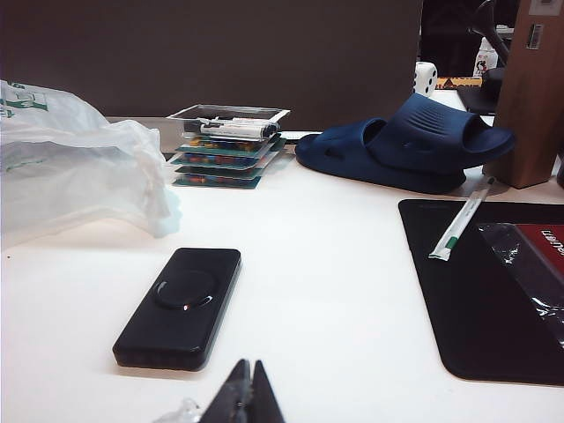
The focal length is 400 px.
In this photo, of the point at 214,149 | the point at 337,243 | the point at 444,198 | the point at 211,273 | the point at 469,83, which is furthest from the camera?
the point at 469,83

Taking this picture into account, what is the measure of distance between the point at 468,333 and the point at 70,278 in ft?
1.21

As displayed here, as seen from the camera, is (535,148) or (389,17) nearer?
(535,148)

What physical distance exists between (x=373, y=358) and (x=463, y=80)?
110.7cm

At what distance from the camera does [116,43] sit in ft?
2.41

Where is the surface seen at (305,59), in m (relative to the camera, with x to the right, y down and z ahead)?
(0.032, -0.265, 0.706)

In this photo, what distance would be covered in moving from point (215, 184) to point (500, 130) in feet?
1.33

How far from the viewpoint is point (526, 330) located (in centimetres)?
31.9

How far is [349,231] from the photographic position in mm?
470

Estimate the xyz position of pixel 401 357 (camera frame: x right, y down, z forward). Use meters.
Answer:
(0.086, 0.110, 0.301)

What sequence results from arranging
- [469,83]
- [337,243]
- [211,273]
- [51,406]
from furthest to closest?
[469,83] → [337,243] → [211,273] → [51,406]

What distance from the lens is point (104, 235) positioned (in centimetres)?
47.7

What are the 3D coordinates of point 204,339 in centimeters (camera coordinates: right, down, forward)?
(-6.1, 9.7, 30.0)

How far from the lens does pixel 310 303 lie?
357 mm

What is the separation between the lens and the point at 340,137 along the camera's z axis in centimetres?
61.8

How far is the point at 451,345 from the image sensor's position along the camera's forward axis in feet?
1.01

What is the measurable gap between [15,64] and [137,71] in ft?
0.82

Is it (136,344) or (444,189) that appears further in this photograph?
(444,189)

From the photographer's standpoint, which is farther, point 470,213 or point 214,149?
point 214,149

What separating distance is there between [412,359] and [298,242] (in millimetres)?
187

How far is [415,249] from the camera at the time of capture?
0.43 metres

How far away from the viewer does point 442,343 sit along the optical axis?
31.1cm

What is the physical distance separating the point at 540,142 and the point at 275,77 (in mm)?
433
